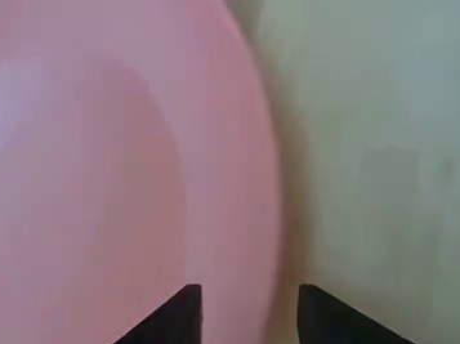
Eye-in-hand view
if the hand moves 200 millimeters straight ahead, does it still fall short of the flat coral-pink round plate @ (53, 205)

no

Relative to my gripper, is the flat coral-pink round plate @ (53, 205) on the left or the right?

For the flat coral-pink round plate @ (53, 205), it's left.

